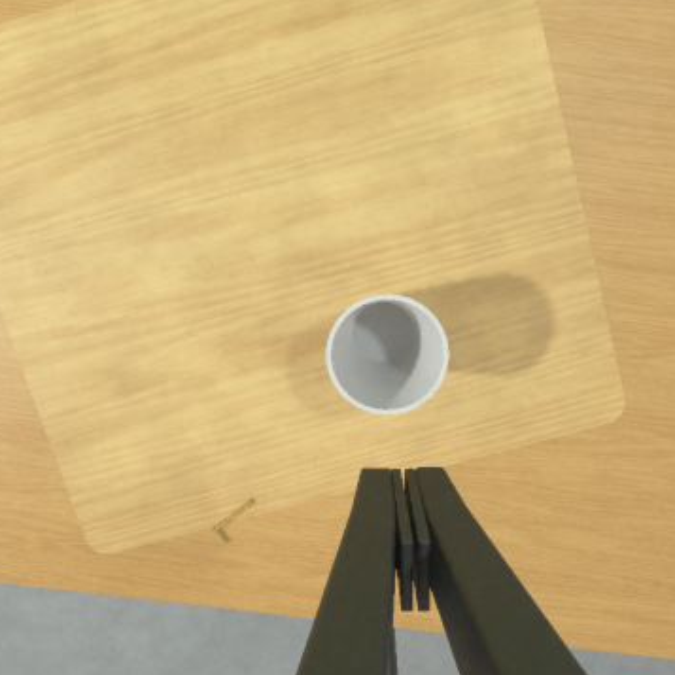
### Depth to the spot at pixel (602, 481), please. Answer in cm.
Roughly 40.9 cm

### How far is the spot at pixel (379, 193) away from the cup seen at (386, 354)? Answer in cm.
Roughly 11.9 cm

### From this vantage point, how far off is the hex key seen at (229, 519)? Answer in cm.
Roughly 42.7 cm

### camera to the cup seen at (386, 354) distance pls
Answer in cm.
Roughly 39.4 cm

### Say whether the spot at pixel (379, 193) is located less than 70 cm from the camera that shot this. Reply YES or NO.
YES

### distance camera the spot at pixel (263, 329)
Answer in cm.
Roughly 40.0 cm

